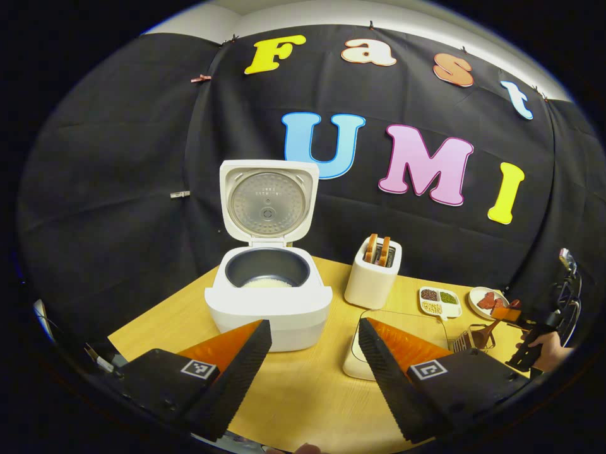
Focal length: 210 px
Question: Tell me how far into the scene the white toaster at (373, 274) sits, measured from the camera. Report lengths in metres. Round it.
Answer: 0.47 metres

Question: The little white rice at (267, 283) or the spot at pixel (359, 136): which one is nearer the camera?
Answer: The little white rice at (267, 283)

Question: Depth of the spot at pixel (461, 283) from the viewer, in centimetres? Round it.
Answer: 66 centimetres

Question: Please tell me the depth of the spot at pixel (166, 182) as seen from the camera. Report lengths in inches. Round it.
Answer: 30 inches

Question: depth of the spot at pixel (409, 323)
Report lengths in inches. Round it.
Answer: 18 inches

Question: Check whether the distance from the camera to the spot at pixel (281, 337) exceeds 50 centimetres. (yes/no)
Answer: No

